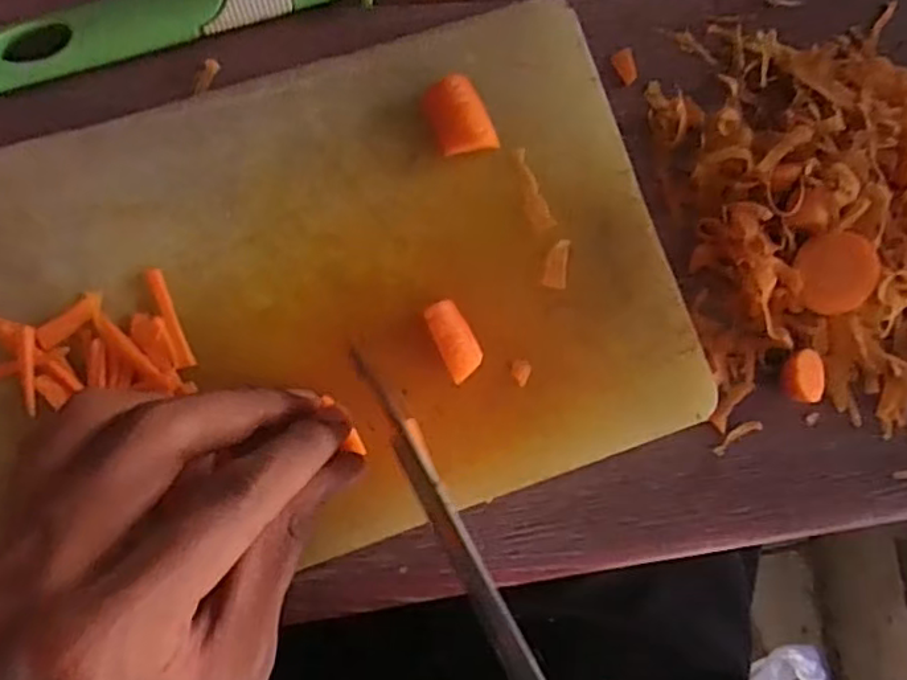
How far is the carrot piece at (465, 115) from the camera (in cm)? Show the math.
Edge pixels: (444, 76), (476, 151)
True size ~ 2.6 cm
Apparent size = sqrt((476 - 444)**2 + (151 - 76)**2) = 82 px
Focal length ~ 760 px
Depth = focal length * true size / apparent size = 760 * 2.6 / 82 = 24.1 cm
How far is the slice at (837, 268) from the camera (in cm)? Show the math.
Edge pixels: (792, 267), (881, 267)
True size ~ 2.9 cm
Apparent size = 881 - 792 = 89 px
Depth = focal length * true size / apparent size = 760 * 2.9 / 89 = 24.8 cm
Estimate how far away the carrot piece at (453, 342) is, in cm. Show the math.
Edge pixels: (432, 303), (470, 377)
True size ~ 2.5 cm
Apparent size = sqrt((470 - 432)**2 + (377 - 303)**2) = 83 px
Depth = focal length * true size / apparent size = 760 * 2.5 / 83 = 22.9 cm
